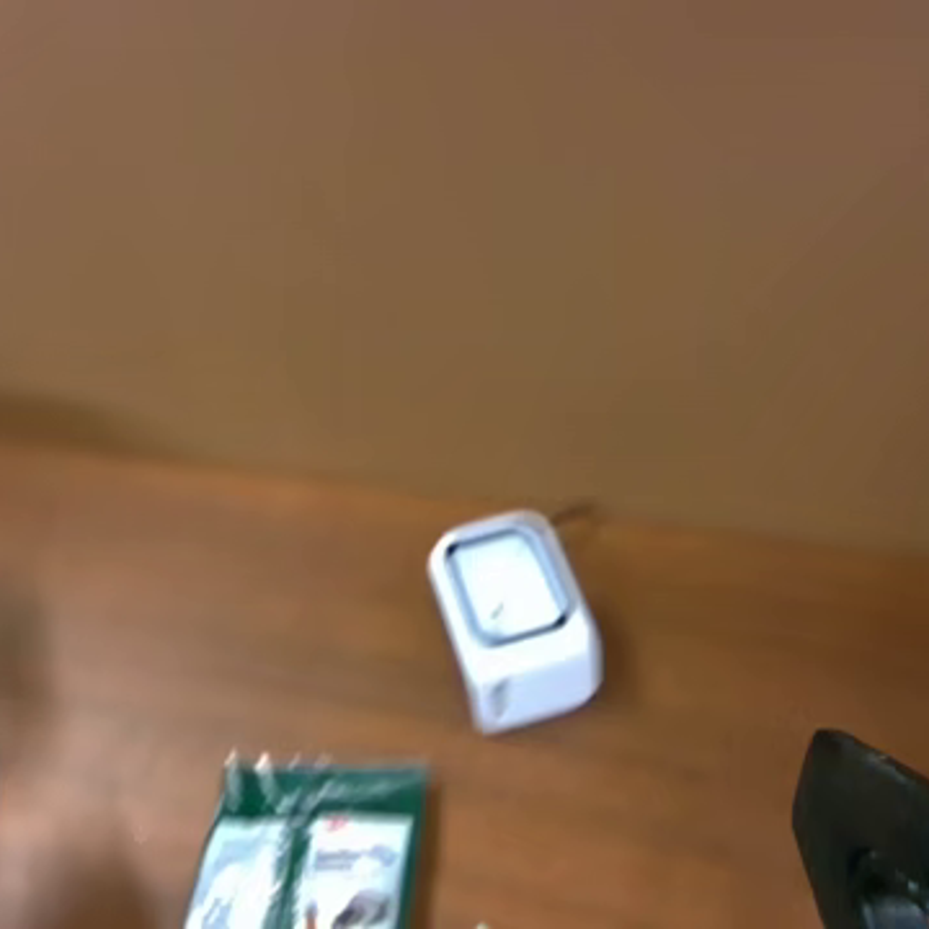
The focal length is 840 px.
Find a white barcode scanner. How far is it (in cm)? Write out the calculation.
Location: (522, 633)
Edges: (487, 520), (547, 715)
Apparent span = sqrt((547 - 487)^2 + (715 - 520)^2) = 204 px
True span ≈ 14.0 cm
Depth = focal length * true span / apparent span = 840 * 14.0 / 204 = 57.6 cm
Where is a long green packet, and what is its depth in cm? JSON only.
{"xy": [316, 829], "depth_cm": 51.6}
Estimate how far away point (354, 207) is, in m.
0.609
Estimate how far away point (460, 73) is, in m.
0.527
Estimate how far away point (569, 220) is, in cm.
56.9
